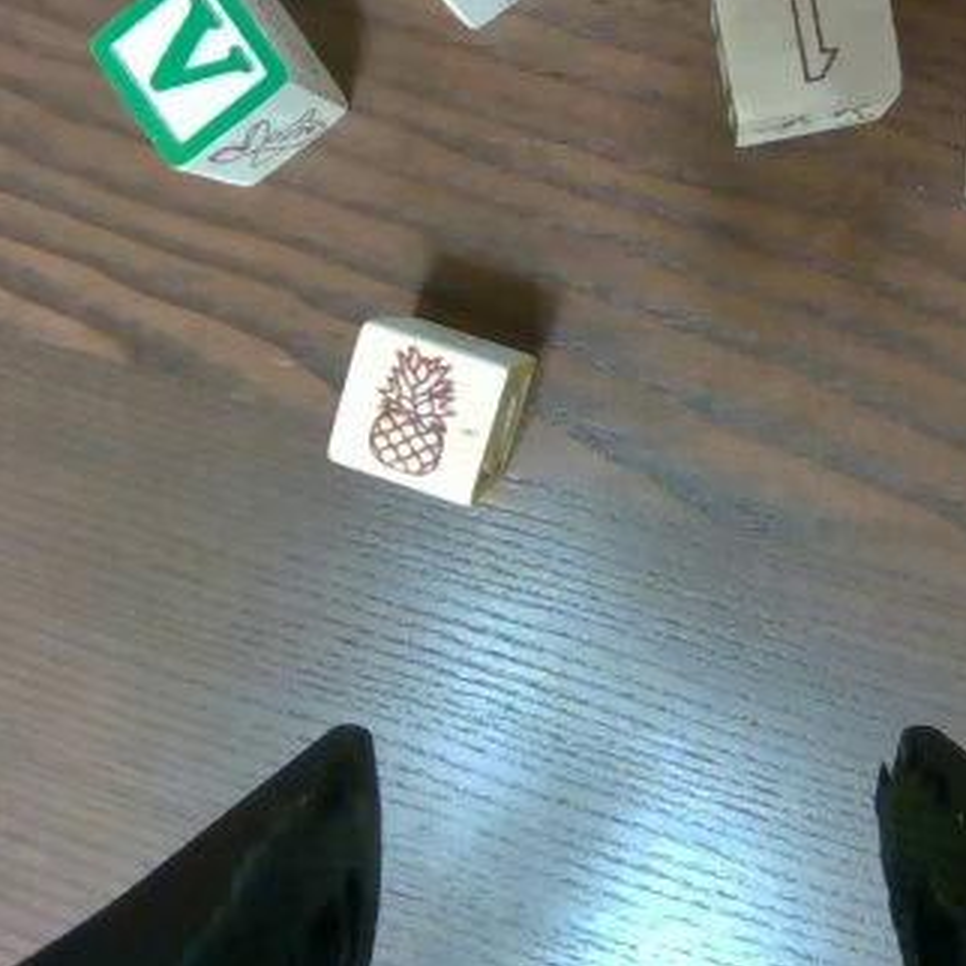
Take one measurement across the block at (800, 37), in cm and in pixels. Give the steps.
Real size ≈ 3.1 cm
Edge pixels: (718, 53), (891, 20)
Size in the image = √((891 - 718)² + (53 - 20)²) = 176 px
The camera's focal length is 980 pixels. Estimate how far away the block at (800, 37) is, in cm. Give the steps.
Depth = focal length × real size / size in the image = 980 × 3.1 / 176 = 17.3 cm
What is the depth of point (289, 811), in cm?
7.5
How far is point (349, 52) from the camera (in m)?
0.21
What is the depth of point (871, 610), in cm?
21.7
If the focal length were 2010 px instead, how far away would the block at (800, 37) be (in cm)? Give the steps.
Depth = focal length × real size / size in the image = 2010 × 3.1 / 176 = 35.4 cm
